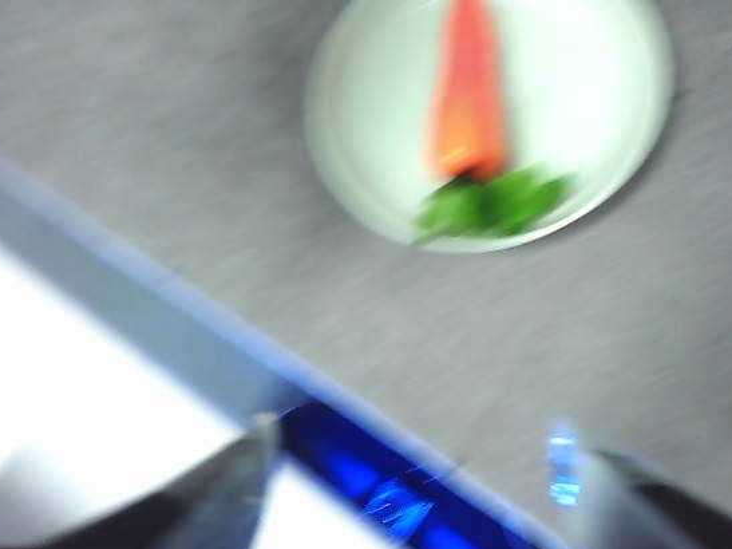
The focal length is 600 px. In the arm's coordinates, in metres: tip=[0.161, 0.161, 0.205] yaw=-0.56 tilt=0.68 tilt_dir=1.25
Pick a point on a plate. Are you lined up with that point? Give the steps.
Plate: at (581, 94)
Going straight down, the gripper lands at: (482, 473)
Error right in the image ~ 0.061 m
Error up in the image ~ 0.213 m
Image right, in the arm's axes = (cos(yaw), sin(yaw)) = (cos(-0.56), sin(-0.56)) = (0.847, -0.531)
Image up, in the arm's axes = (-sin(yaw), cos(yaw)) = (0.531, 0.847)
Move = error right * image right + error up * image up = 0.061 * (0.847, -0.531) + 0.213 * (0.531, 0.847) = (0.165, 0.148) m
Target = tip + move = (0.161, 0.161) + (0.165, 0.148) = (0.326, 0.309) m
Length of the move = sqrt(0.165**2 + 0.148**2) = 0.222 m
Lined up (within 0.02 m)? 0.222 >= 0.02, so no
